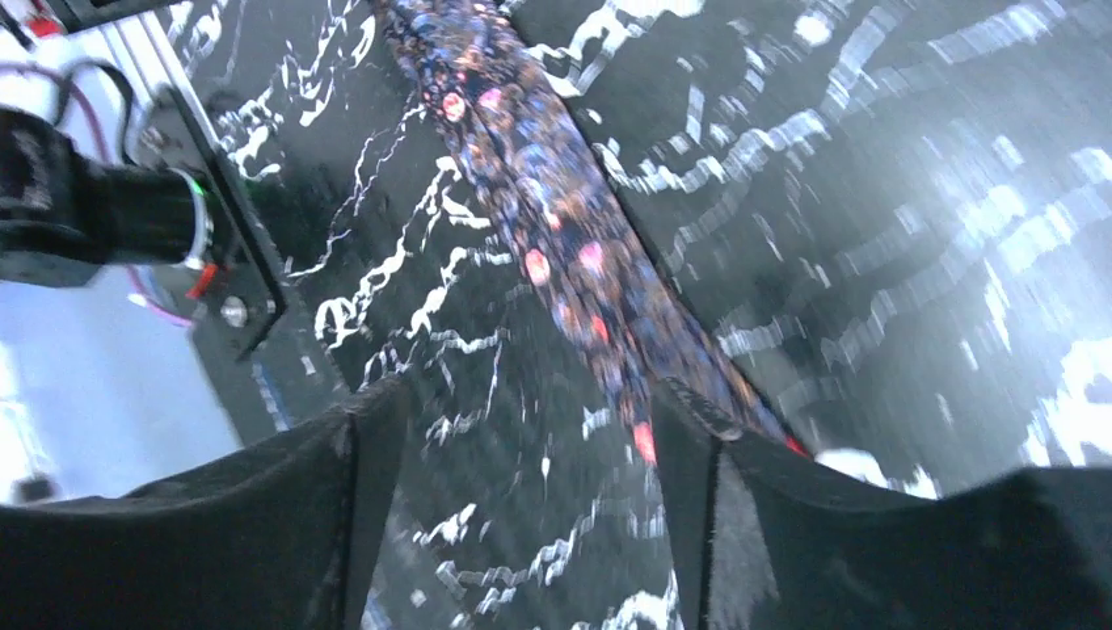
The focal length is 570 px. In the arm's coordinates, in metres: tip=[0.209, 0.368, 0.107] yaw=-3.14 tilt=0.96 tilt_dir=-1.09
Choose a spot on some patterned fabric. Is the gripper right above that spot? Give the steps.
Patterned fabric: pixel (519, 147)
Spot straight below the gripper: (657, 354)
Gap right in the picture ≈ -0.062 m
Gap up in the picture ≈ 0.087 m
Picture right, in the arm's axes = (cos(yaw), sin(yaw)) = (cos(-3.14), sin(-3.14)) = (-1.000, -0.002)
Picture up, in the arm's axes = (-sin(yaw), cos(yaw)) = (0.002, -1.000)
Move = gap right × picture right + gap up × picture up = -0.062 × (-1.000, -0.002) + 0.087 × (0.002, -1.000) = (0.062, -0.087) m
New position = tip + move = (0.209, 0.368) + (0.062, -0.087) = (0.271, 0.281) m
Distance to move = √(0.062² + (-0.087)²) = 0.107 m
Lined up (within 0.02 m)? 0.107 ≥ 0.02, so no
